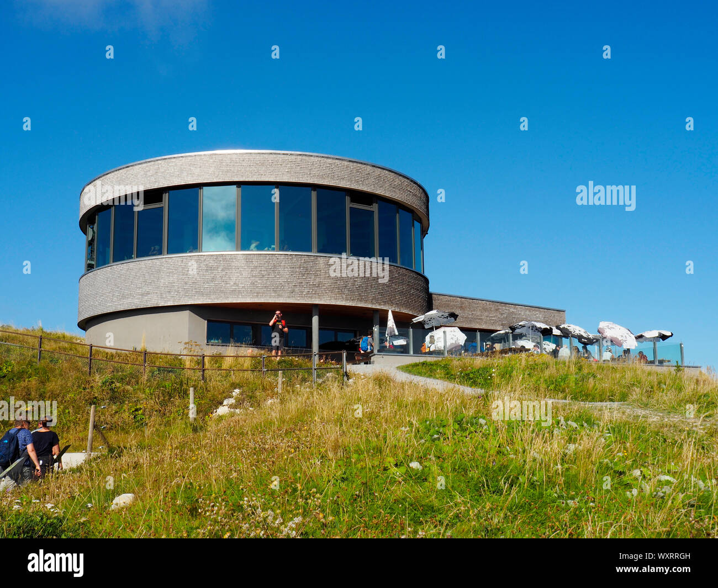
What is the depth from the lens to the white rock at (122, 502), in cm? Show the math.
Edge pixels: (111, 504), (134, 497)
Physical size across the view ≈ 30.2 cm
Apparent size = √((134 - 111)² + (504 - 497)²) = 24 px
Focal length ≈ 650 px
Distance from the camera = focal length × physical size / apparent size = 650 × 30.2 / 24 = 817.9 cm
